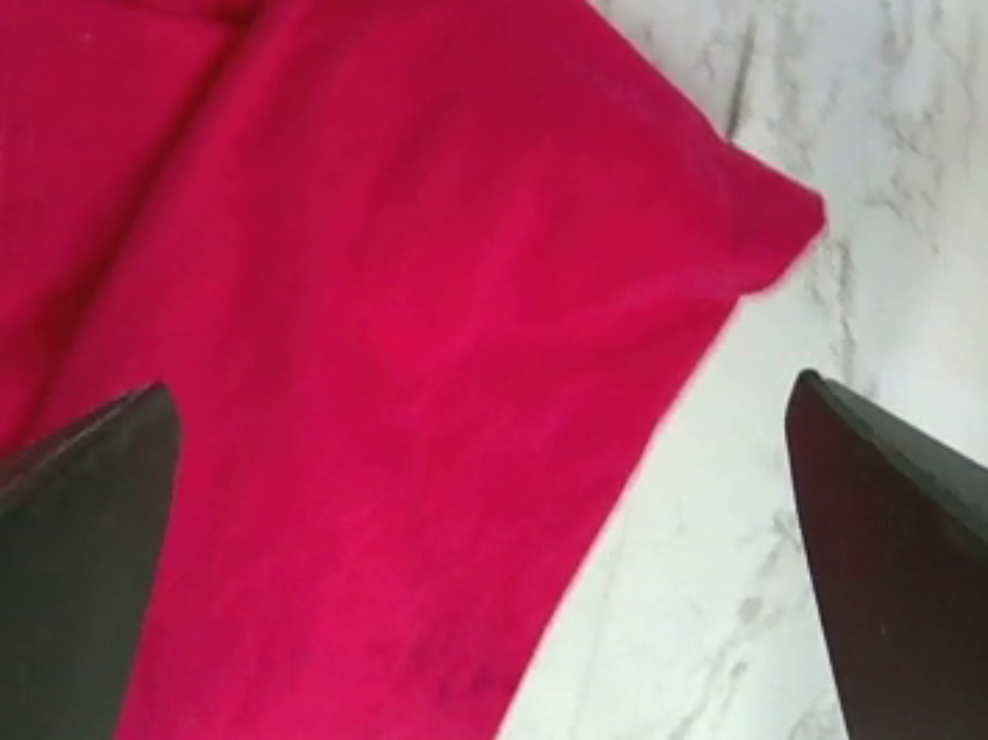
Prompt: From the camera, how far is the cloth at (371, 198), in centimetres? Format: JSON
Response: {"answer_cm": 27.8}

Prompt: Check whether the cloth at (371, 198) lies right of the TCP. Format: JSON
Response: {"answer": false}

